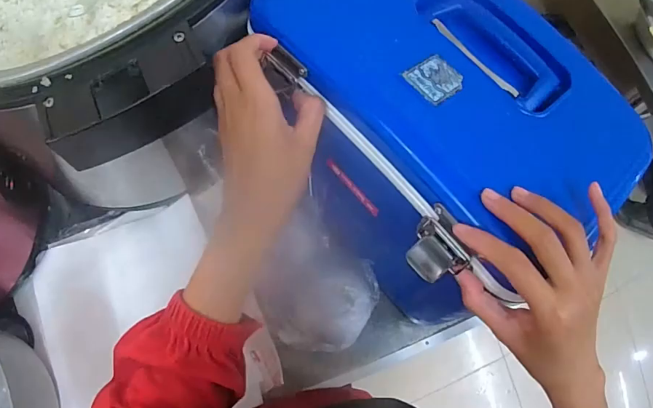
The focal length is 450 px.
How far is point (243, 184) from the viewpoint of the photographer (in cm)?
28.7

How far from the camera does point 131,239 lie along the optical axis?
0.529 meters

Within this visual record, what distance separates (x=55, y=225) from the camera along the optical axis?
21.07 inches

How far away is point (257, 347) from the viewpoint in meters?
0.486

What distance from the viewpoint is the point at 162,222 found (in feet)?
1.778

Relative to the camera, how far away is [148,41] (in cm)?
28.3

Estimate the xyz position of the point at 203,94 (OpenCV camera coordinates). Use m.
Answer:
(-0.090, -0.083, 0.320)

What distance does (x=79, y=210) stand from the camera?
568 millimetres

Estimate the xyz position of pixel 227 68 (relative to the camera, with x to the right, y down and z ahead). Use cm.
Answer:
(-6.6, -9.3, 29.0)

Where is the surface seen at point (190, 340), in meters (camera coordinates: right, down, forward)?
(-0.093, 0.091, 0.285)

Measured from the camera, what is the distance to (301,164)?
0.294 meters

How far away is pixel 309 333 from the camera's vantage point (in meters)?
0.468
